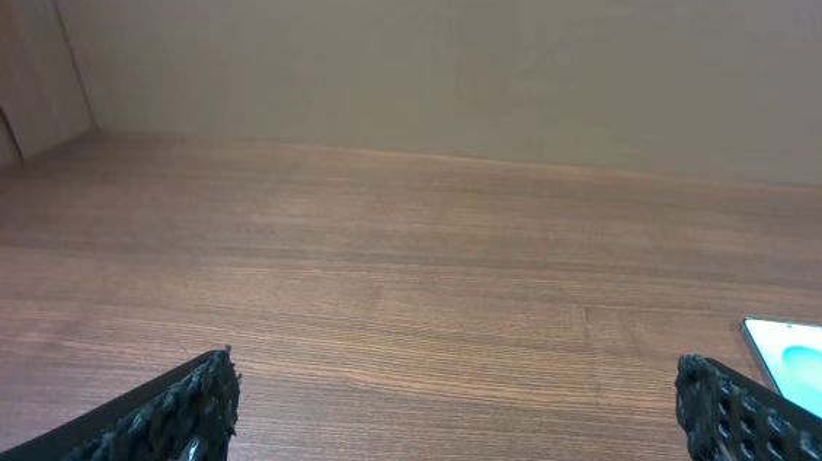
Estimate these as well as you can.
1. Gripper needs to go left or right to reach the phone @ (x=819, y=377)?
Right.
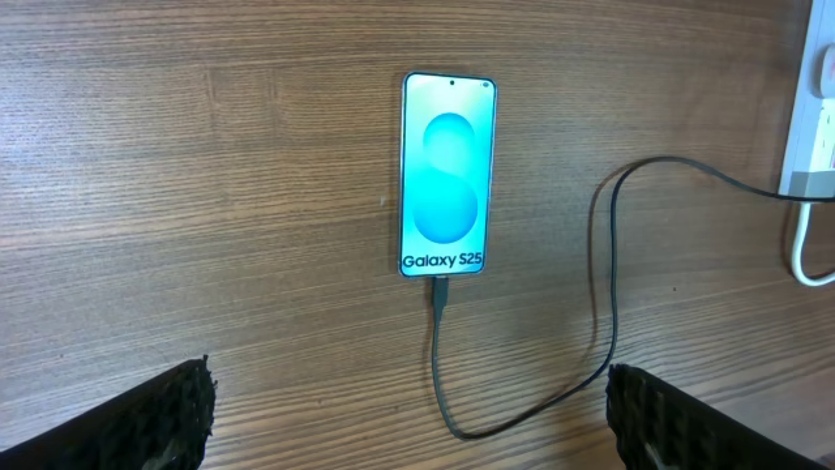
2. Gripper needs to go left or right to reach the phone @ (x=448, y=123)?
Right.
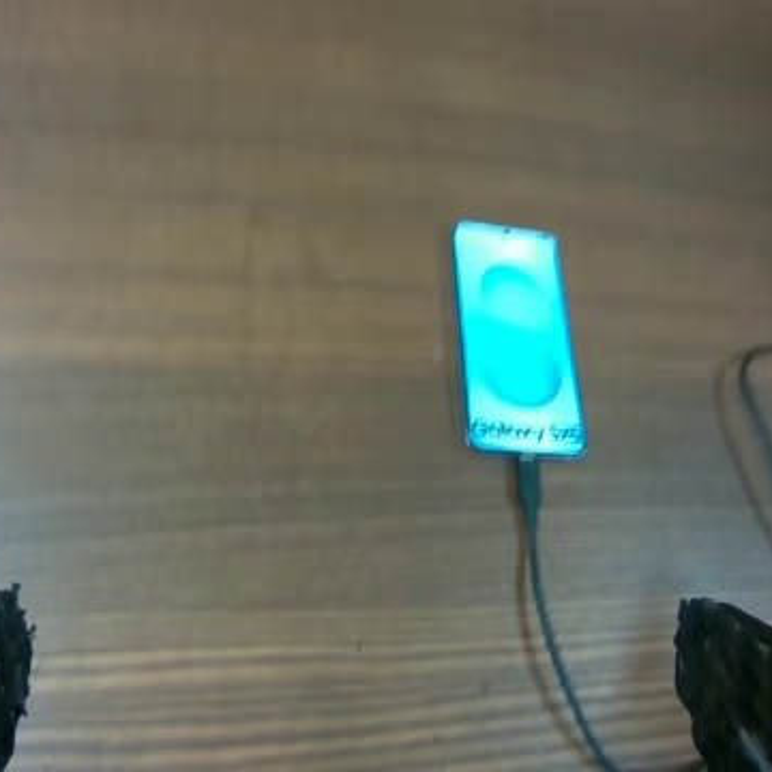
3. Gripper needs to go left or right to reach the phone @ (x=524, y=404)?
Right.
